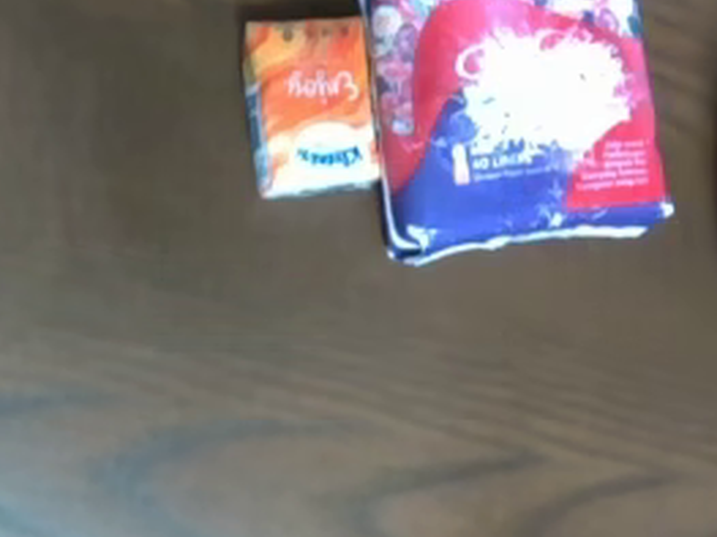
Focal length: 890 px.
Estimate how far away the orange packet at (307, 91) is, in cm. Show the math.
Real size ≈ 7.4 cm
Endpoints: (300, 23), (319, 191)
Apparent size = sqrt((319 - 300)^2 + (191 - 23)^2) = 169 px
Depth = focal length * real size / apparent size = 890 * 7.4 / 169 = 39.0 cm
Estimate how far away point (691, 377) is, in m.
0.480
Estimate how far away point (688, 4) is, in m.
0.476
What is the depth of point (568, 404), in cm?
46.1
